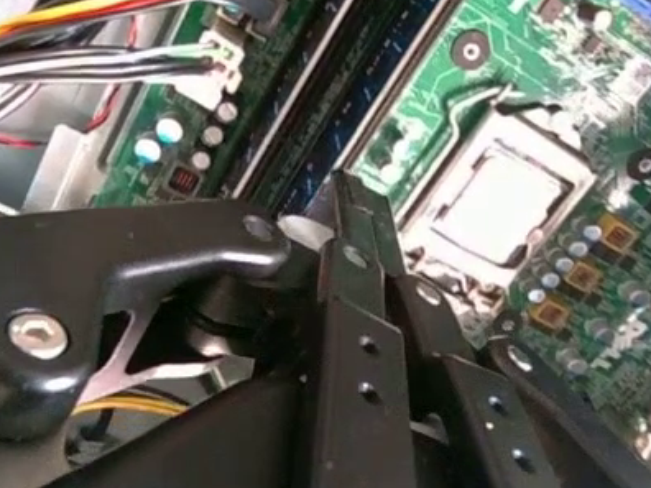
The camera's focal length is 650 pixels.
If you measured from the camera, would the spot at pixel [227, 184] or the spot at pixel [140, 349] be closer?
the spot at pixel [140, 349]
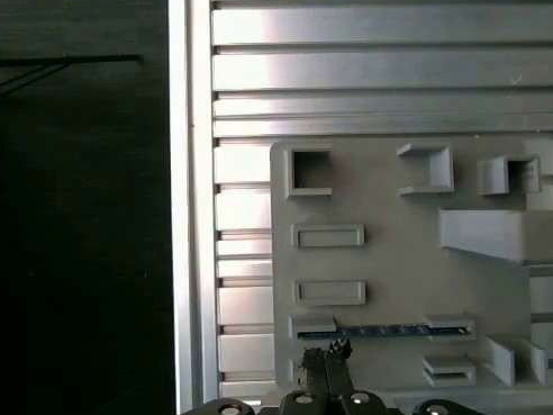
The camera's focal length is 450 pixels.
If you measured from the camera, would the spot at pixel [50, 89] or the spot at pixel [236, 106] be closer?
the spot at pixel [236, 106]
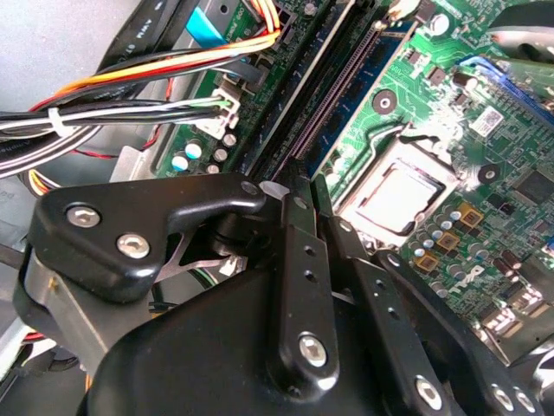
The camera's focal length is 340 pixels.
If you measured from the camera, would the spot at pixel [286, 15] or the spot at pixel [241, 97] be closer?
the spot at pixel [286, 15]
